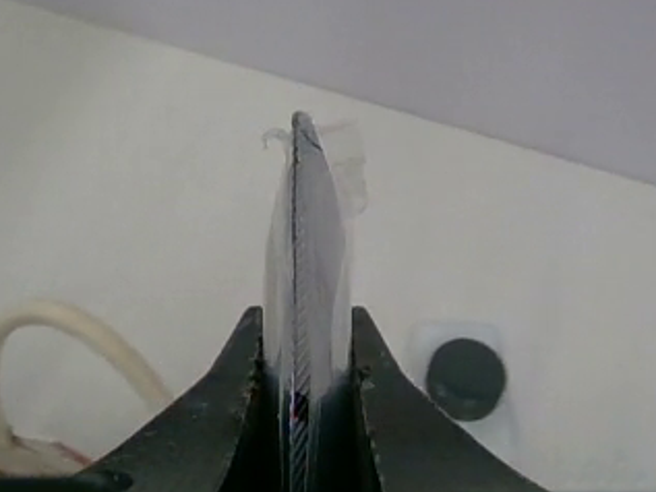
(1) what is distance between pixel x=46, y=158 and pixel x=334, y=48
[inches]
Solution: Going straight from pixel x=46, y=158 to pixel x=334, y=48 covers 10.0 inches.
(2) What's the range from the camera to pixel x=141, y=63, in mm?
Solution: Pixel x=141, y=63 sits 730 millimetres from the camera.
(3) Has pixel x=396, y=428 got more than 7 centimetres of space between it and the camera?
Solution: Yes.
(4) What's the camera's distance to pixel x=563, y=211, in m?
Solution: Relative to the camera, pixel x=563, y=211 sits at a depth of 0.642 metres.
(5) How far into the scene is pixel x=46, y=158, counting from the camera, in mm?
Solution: The z-distance from the camera to pixel x=46, y=158 is 659 millimetres.
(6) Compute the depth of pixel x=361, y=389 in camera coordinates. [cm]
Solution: Seen from the camera, pixel x=361, y=389 lies at a depth of 10.5 centimetres.
